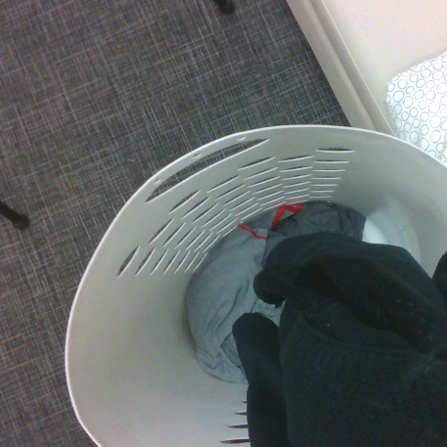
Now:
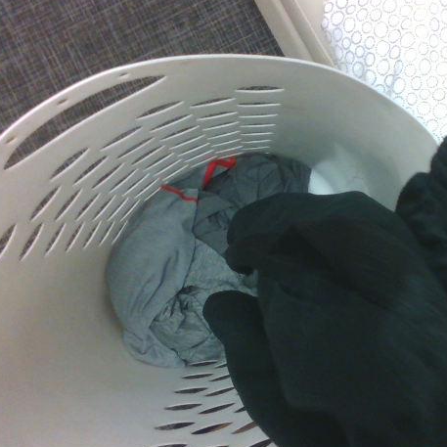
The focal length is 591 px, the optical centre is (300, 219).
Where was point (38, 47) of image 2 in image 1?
[139, 104]
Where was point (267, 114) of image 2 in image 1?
[336, 170]
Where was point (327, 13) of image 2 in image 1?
[390, 91]
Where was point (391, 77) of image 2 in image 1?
[442, 145]
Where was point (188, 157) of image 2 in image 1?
[264, 202]
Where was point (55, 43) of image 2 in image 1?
[154, 101]
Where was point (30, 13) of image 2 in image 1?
[135, 76]
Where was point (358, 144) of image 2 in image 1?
[411, 198]
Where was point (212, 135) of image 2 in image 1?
[288, 184]
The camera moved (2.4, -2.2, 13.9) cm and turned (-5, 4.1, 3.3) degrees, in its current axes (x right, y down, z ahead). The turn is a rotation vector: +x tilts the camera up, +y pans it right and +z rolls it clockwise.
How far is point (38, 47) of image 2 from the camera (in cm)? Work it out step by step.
In image 1: (139, 104)
Lens distortion: small
Corrected for the turn = (139, 104) rotated by (5, -4.1, -3.3) degrees = (80, 57)
Shift in x = 80 - 38 = 42 px
Pixels from centre = 80 - 300 = -220 px
Depth = (focal length × move right - pixels from centre × move ahead) / shift = (591 × 2.4 - (-220) × 13.9) / 42 = (1418.4 - (-3058)) / 42 = 4476.4 / 42 = 106.6 cm
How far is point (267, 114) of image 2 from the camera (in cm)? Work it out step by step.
In image 1: (336, 170)
Lens distortion: small
Corrected for the turn = (336, 170) rotated by (5, -4.1, -3.3) degrees = (289, 117)
Shift in x = 289 - 267 = 22 px
Pixels from centre = 289 - 300 = -11 px
Depth = (focal length × move right - pixels from centre × move ahead) / shift = (591 × 2.4 - (-11) × 13.9) / 22 = (1418.4 - (-152.9)) / 22 = 1571.3 / 22 = 71.4 cm
